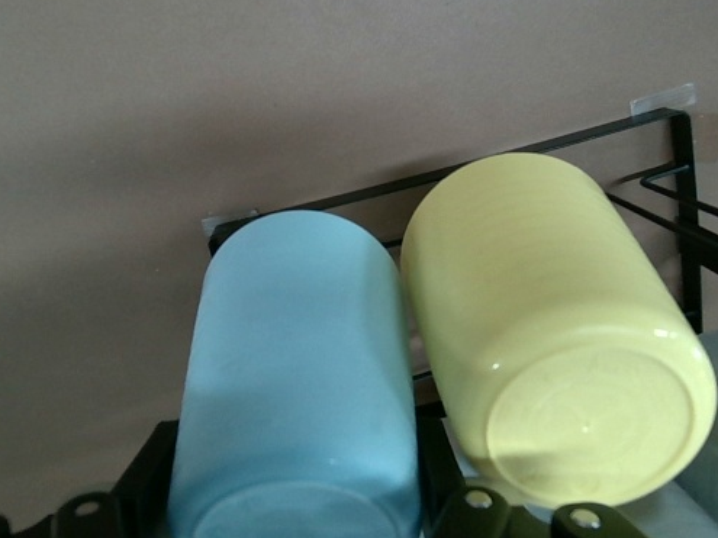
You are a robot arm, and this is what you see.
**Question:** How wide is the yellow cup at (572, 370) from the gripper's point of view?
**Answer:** 0.058 m.

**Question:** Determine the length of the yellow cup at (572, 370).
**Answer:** 0.101 m.

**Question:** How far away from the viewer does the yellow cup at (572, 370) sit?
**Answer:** 0.116 m.

